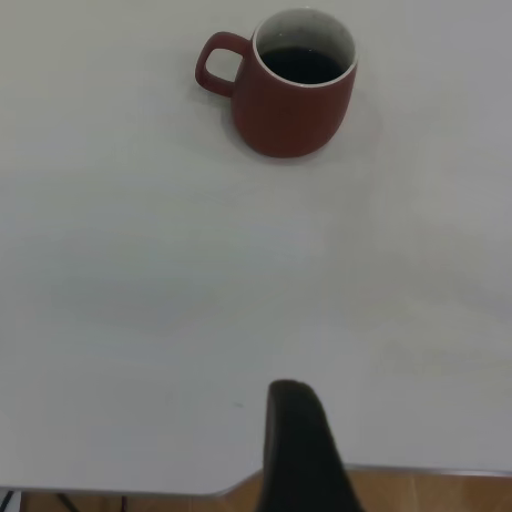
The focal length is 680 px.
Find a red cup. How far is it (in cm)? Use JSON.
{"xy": [290, 105], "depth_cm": 49.7}
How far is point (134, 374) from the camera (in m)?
0.485
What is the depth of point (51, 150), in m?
0.569
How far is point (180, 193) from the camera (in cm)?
55.4
